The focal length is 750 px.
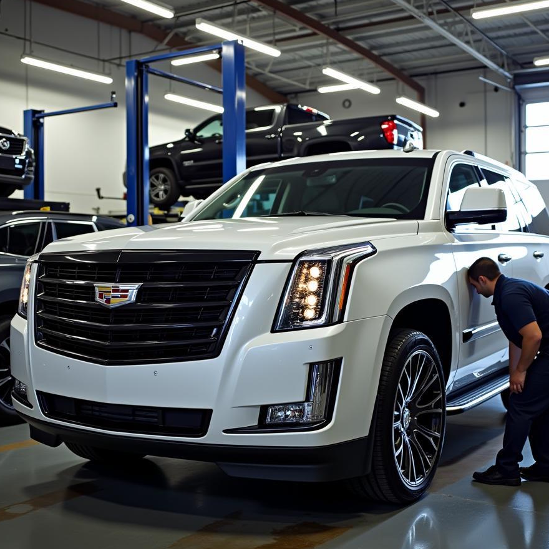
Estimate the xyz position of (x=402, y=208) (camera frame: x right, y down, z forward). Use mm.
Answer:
(743, -381, 4329)

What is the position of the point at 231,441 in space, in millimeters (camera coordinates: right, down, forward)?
(-177, 691, 3088)

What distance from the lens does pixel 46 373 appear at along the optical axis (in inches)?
141

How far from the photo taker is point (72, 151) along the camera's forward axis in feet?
66.7

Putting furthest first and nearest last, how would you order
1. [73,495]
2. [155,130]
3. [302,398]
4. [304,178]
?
[155,130] > [304,178] > [73,495] > [302,398]

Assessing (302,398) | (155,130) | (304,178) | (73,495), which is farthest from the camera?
(155,130)

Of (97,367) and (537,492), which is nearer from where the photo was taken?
(97,367)

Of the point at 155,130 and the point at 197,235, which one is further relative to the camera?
the point at 155,130

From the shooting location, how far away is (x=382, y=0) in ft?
58.0

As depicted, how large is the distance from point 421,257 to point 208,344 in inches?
50.7

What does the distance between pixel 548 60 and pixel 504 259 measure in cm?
1469

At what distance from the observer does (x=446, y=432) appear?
5.52 metres

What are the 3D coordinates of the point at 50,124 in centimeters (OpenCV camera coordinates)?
(-590, -395, 1980)

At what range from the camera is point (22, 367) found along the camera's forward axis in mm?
3774

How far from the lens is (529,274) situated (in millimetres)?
5522

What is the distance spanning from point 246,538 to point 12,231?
12.8 ft

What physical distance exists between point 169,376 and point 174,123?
21.1 meters

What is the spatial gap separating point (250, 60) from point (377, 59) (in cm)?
418

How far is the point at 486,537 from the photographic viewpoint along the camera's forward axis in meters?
3.25

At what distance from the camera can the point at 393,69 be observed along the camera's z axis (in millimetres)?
23959

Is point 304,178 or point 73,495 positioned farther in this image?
point 304,178

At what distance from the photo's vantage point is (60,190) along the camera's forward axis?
783 inches

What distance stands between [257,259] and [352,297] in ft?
1.43
